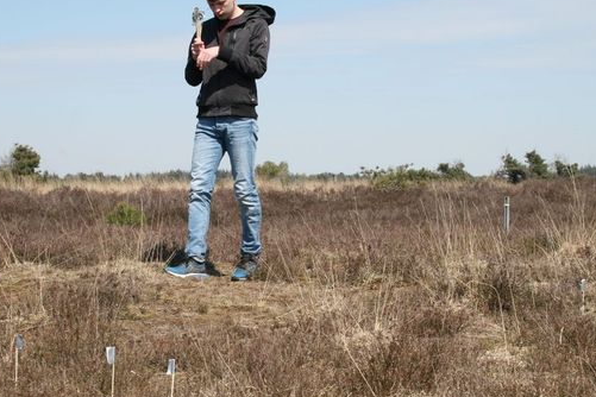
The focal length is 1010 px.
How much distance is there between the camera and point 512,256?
7666 mm

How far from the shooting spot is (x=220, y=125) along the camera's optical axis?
728cm

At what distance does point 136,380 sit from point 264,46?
3.43 metres

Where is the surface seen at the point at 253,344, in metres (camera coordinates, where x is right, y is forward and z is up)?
(-0.21, 4.82, -0.70)

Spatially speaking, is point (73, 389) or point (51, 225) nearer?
point (73, 389)

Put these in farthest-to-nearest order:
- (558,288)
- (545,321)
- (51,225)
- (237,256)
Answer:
1. (51,225)
2. (237,256)
3. (558,288)
4. (545,321)

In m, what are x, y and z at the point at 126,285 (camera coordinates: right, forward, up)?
(-1.11, 6.59, -0.57)

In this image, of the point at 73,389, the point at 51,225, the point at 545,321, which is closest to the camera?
the point at 73,389

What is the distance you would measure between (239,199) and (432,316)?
225 cm

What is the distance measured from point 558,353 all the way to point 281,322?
5.77 ft

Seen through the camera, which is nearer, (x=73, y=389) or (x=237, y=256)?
(x=73, y=389)

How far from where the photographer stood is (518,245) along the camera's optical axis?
9.29m

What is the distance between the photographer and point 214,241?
31.8 feet

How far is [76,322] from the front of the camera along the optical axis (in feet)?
17.6

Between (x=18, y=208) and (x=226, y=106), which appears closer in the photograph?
(x=226, y=106)

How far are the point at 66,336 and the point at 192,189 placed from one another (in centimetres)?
239

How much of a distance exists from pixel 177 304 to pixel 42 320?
0.96m

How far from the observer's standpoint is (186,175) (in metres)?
33.5

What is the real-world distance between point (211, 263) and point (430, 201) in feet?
36.9

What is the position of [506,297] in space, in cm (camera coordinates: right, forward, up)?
(133, 637, -63)

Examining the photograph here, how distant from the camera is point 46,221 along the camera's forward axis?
13353mm

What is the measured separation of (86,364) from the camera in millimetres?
4570

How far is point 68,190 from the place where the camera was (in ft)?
64.7
